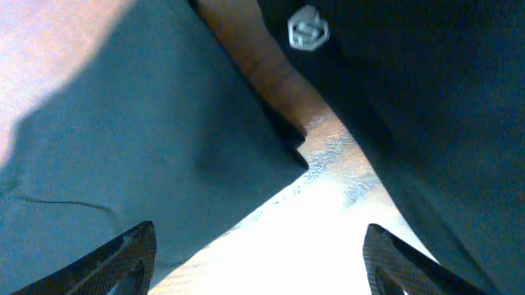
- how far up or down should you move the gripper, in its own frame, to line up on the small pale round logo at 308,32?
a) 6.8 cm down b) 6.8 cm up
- b)
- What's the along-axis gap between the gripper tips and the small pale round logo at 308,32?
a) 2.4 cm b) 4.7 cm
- b)
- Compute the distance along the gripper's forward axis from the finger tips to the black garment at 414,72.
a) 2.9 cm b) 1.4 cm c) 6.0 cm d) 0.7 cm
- a)
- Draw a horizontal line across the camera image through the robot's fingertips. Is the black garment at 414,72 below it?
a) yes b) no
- b)
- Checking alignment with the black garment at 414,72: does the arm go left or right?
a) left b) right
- b)
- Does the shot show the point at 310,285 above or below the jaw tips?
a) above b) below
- b)
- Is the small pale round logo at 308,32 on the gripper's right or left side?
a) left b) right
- b)
